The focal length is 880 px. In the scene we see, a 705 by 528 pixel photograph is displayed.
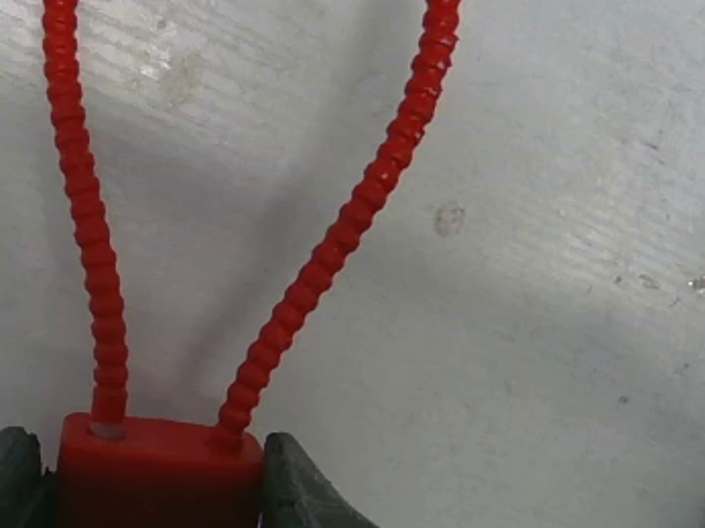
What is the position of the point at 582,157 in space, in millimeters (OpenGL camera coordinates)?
(43, 20, -185)

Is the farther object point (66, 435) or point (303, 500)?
point (66, 435)

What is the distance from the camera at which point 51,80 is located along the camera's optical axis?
5.33 inches

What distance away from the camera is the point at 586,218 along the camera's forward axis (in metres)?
0.187

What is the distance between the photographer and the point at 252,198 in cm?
16.1

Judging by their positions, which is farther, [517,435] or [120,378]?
[517,435]

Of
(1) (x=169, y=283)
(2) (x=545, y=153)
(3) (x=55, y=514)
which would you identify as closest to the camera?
(3) (x=55, y=514)

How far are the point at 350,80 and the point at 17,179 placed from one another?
6.2cm

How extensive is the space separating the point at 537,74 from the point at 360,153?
37 millimetres

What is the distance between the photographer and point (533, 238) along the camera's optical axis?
0.184m

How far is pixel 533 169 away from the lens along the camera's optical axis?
181 millimetres

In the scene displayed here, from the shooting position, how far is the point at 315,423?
17.3 centimetres

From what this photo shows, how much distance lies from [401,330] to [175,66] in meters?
0.066

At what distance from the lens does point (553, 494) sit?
0.197 metres

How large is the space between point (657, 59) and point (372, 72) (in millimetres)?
58

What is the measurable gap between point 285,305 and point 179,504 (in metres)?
0.035

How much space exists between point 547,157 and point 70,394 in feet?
0.334

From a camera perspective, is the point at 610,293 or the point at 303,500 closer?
the point at 303,500

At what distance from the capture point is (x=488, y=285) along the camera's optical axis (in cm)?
18.2

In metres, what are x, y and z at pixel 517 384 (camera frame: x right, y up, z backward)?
(0.033, -0.025, -0.189)

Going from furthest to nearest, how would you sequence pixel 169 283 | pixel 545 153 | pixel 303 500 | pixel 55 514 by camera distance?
pixel 545 153, pixel 169 283, pixel 55 514, pixel 303 500

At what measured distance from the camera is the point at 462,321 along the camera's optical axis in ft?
0.595

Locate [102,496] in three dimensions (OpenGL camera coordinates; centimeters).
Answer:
(-3.7, -3.5, -12.6)
